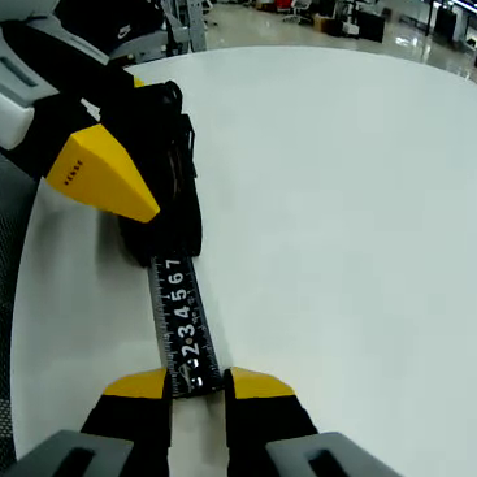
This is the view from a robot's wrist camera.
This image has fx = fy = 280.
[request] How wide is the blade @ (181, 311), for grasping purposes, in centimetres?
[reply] 2.4 centimetres
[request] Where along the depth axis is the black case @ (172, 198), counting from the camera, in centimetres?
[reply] 13.5 centimetres
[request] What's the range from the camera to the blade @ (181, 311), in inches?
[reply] 5.3 inches
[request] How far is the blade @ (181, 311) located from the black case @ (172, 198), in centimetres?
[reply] 5.7 centimetres
